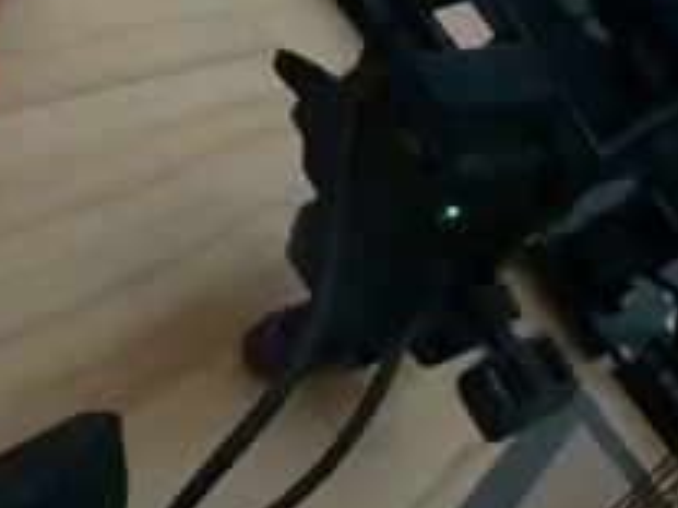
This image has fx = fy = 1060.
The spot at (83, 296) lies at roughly 456 mm from the camera.
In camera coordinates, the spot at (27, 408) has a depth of 409 mm.
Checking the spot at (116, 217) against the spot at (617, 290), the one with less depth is the spot at (116, 217).
